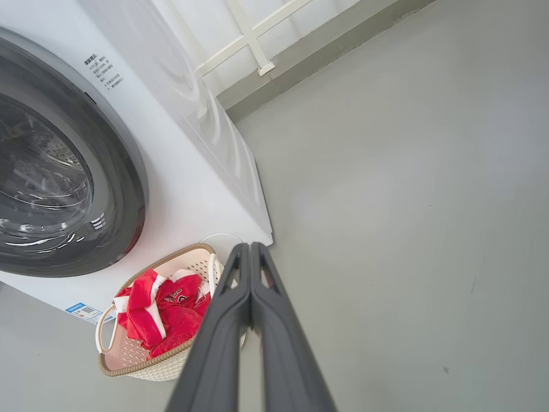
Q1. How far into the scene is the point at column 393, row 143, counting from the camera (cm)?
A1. 70.4cm

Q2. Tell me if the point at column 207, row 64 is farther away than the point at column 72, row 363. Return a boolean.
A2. true

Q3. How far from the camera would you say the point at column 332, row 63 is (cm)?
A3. 115.4cm

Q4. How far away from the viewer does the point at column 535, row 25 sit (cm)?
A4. 72.5cm

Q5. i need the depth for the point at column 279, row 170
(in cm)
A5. 86.5cm

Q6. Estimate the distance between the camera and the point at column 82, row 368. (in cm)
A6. 72.6cm

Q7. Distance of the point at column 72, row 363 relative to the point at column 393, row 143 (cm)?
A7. 107.7cm

